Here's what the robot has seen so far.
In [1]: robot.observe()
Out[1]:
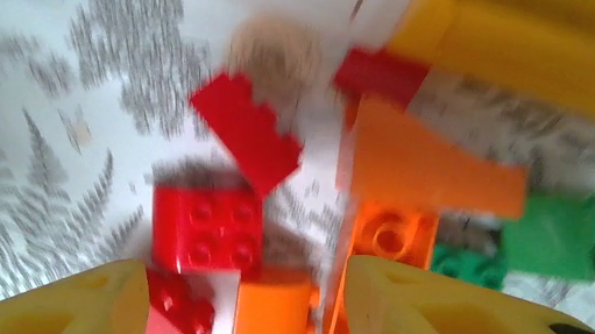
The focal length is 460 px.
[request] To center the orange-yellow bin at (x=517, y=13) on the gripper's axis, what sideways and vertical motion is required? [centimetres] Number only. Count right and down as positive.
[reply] (+9.7, -3.4)
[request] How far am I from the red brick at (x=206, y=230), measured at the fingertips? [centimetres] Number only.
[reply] 8.8
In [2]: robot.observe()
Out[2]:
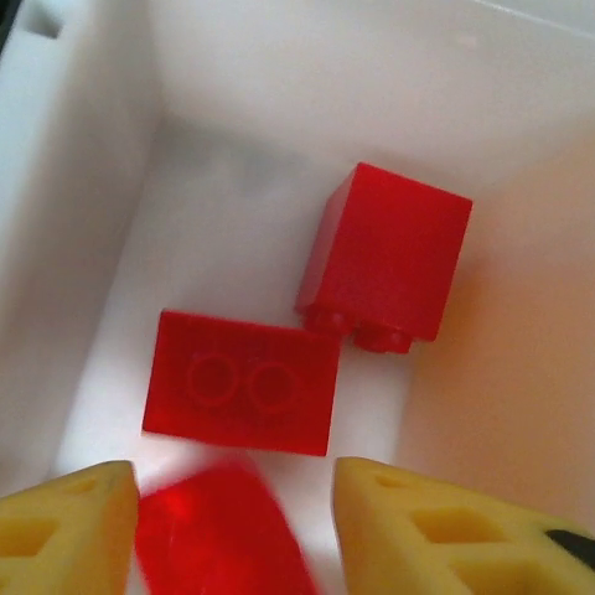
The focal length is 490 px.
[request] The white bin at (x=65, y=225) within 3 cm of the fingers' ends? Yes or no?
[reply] No
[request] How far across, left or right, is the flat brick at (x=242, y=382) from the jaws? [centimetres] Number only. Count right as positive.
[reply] +0.2
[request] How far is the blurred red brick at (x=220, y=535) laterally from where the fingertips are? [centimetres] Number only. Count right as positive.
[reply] -0.3
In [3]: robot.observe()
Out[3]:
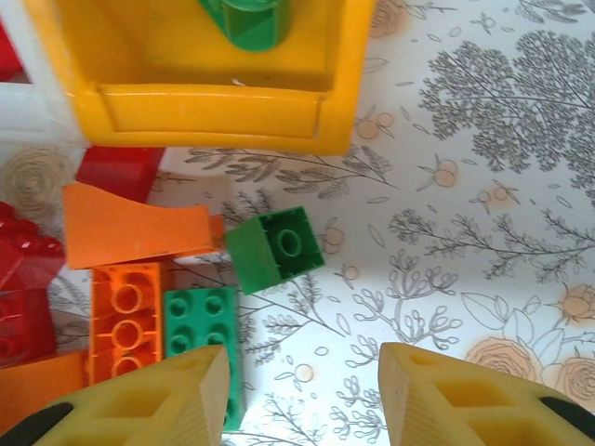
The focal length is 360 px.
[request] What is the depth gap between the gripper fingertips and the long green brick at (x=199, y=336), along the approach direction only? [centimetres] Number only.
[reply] 5.7
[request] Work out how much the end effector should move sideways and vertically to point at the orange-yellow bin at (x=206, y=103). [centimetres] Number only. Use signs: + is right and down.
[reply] (-4.0, -5.3)
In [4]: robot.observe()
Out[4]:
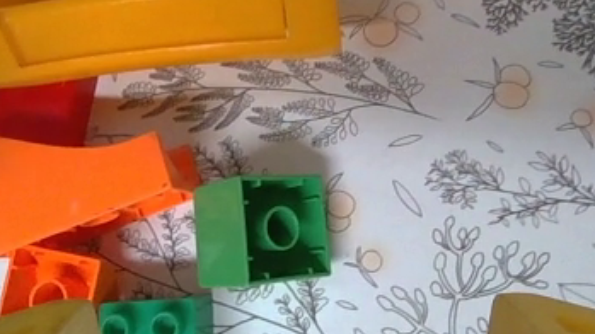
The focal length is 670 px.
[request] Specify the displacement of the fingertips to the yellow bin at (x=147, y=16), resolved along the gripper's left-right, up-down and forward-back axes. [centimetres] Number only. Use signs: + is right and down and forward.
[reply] (-4.3, -0.2, +12.3)
